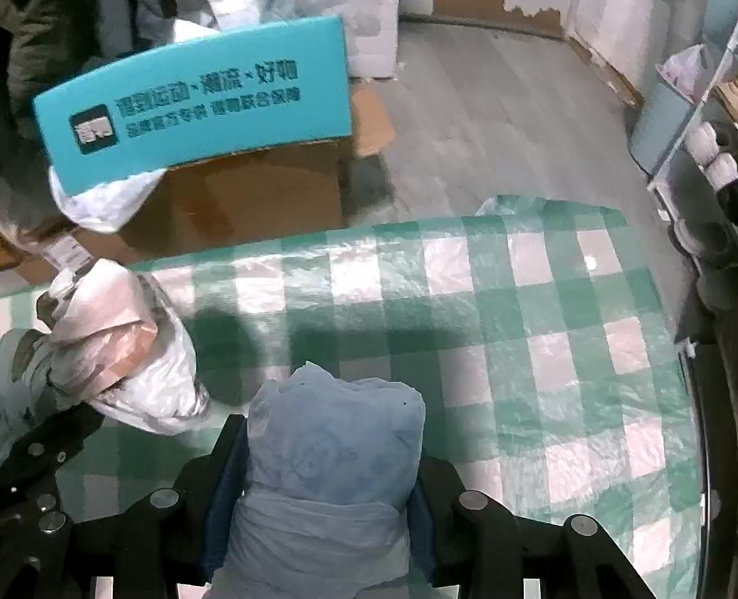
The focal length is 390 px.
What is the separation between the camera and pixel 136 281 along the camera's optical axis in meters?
0.12

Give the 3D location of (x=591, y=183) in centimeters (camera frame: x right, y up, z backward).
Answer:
(55.5, 29.3, -81.2)

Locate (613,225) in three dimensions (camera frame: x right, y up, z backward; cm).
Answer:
(18.9, 6.0, -25.1)

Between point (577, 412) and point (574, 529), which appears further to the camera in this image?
point (577, 412)

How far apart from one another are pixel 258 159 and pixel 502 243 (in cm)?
29.0

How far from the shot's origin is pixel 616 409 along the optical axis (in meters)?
0.21

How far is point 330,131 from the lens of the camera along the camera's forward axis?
37.7cm

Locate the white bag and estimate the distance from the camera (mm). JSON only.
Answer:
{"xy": [128, 338], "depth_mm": 111}

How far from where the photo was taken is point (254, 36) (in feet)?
0.95

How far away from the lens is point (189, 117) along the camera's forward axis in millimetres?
329

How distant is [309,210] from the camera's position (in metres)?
0.53

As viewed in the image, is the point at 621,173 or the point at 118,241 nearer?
the point at 118,241

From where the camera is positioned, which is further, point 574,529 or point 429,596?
point 429,596

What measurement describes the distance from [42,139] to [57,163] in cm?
3.6

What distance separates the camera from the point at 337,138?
1.265ft

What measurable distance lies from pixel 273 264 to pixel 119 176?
26.7cm

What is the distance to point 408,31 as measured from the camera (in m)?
1.12
